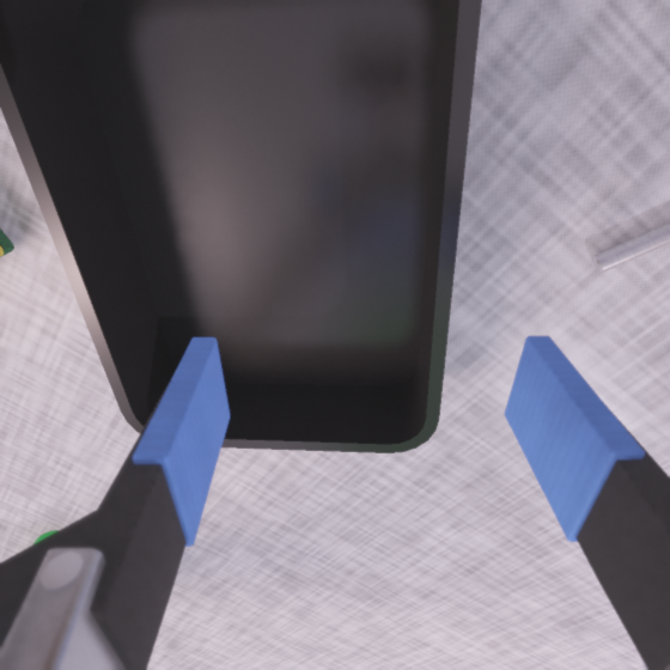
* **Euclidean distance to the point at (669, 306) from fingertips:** 17.3 centimetres.
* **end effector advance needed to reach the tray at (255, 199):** 10.4 centimetres.
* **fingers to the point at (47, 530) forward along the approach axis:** 12.1 centimetres.
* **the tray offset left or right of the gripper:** 4.2 centimetres left.
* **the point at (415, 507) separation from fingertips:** 21.0 centimetres.
